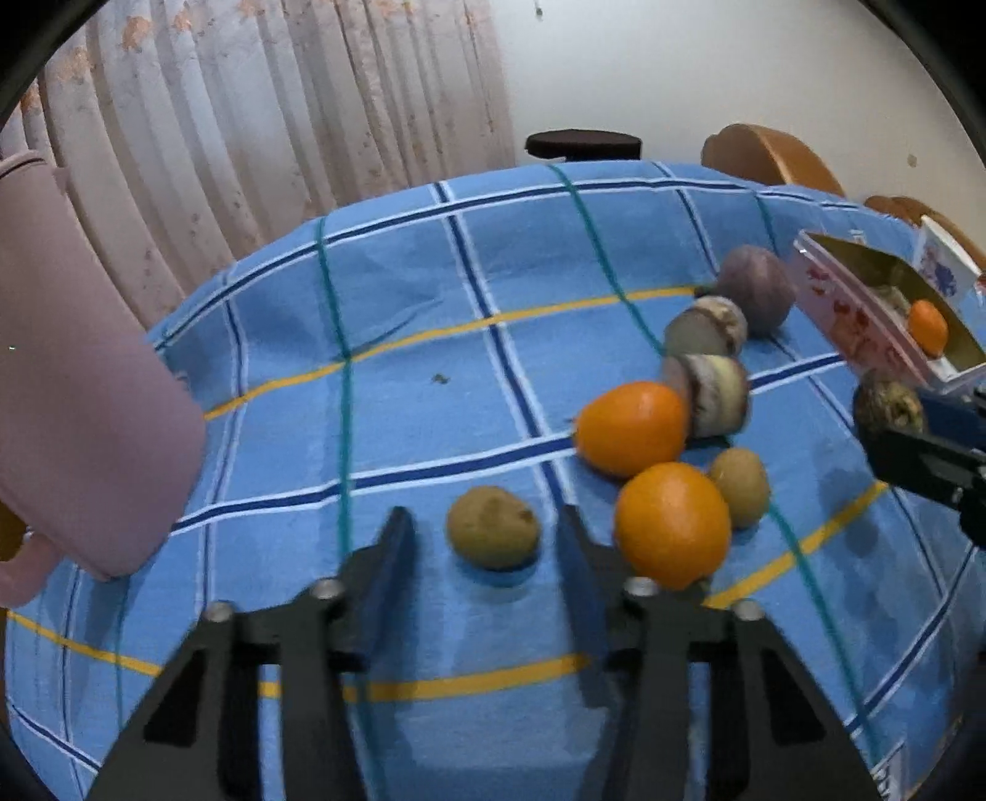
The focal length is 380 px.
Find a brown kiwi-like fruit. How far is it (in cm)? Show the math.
Pixel: (493, 527)
Edges: (445, 528), (541, 528)
Apparent size = 541 - 445 = 96 px
True size ≈ 2.9 cm
Distance = focal length · true size / apparent size = 380 · 2.9 / 96 = 11.5 cm
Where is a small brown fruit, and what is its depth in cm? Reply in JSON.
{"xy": [739, 487], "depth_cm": 10.0}
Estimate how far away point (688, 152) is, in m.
1.612
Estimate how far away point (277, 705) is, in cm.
8.7
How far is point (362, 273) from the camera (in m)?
0.194
